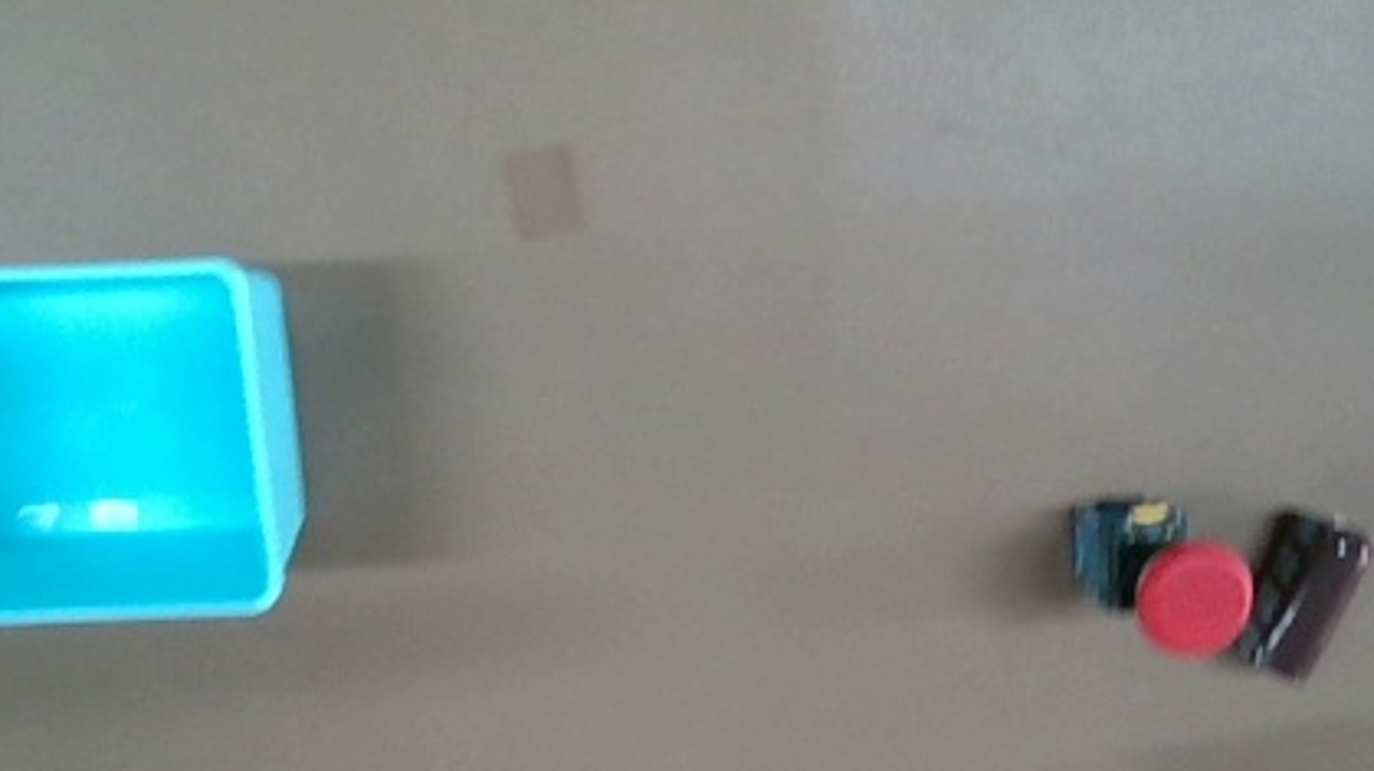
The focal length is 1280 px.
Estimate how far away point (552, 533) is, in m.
0.469
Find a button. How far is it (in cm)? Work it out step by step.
Location: (1188, 595)
Edge pixels: (1136, 598), (1254, 598)
Size in pixels = 1254 - 1136 = 118 px
True size ~ 4.0 cm
Depth = focal length * true size / size in pixels = 1280 * 4.0 / 118 = 43.4 cm
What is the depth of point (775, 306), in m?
0.452
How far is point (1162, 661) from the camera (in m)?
0.501
